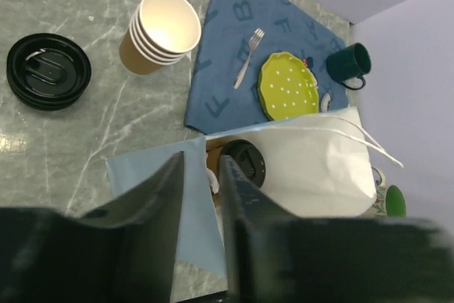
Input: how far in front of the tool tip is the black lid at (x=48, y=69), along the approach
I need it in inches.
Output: 8 inches
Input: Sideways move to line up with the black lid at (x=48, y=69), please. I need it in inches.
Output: 8 inches left
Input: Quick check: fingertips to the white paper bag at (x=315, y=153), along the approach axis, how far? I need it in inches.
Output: 5 inches
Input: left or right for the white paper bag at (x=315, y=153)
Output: Right
